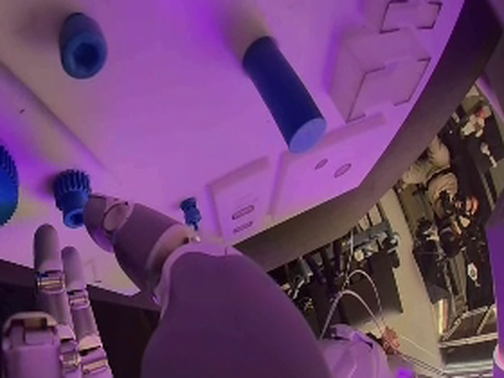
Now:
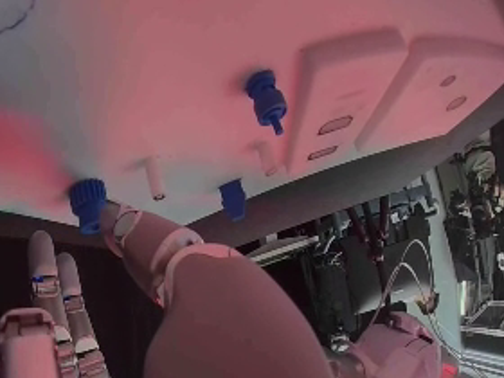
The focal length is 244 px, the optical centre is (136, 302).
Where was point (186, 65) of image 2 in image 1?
[146, 204]
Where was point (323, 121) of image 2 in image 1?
[232, 212]
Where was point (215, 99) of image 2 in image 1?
[163, 214]
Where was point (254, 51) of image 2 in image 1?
[180, 192]
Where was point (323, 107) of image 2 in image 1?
[228, 206]
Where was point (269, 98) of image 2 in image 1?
[190, 212]
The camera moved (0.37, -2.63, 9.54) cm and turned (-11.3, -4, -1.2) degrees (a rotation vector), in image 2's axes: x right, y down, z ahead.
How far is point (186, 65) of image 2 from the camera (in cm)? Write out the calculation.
In image 1: (146, 204)
Lens distortion: too large to triangulate
Depth by eye ~ 7.2 cm
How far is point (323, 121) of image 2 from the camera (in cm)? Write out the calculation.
In image 1: (232, 212)
Lens distortion: too large to triangulate
Depth by eye ~ 10.0 cm
